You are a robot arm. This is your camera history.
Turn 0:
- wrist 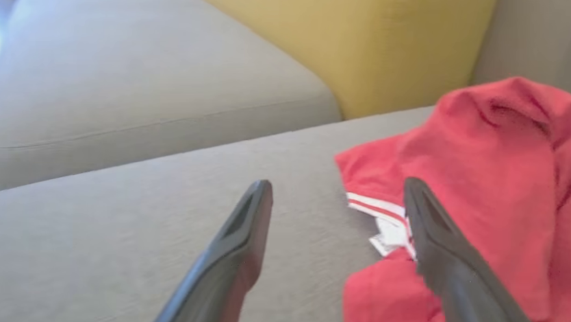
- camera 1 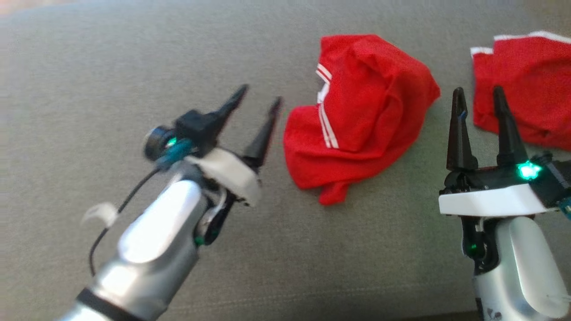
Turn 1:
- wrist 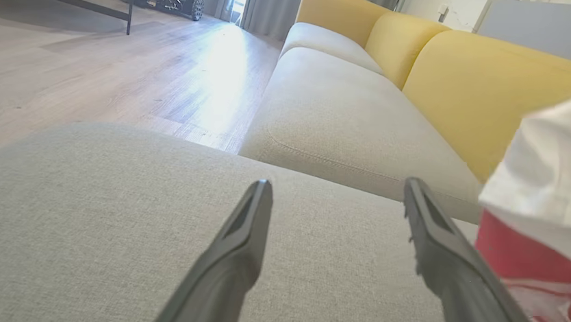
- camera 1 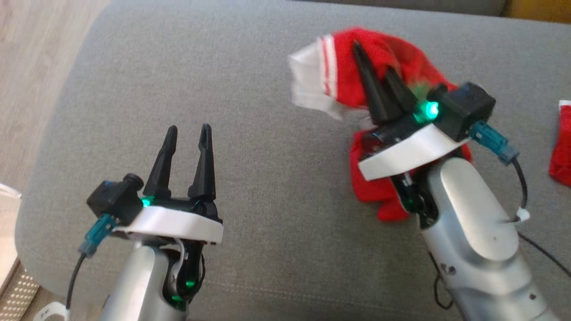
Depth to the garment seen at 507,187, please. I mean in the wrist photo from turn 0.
about 16.4 cm
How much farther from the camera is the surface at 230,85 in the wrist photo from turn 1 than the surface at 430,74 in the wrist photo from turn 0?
121.8 cm
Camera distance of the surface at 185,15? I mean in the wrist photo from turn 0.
about 90.2 cm
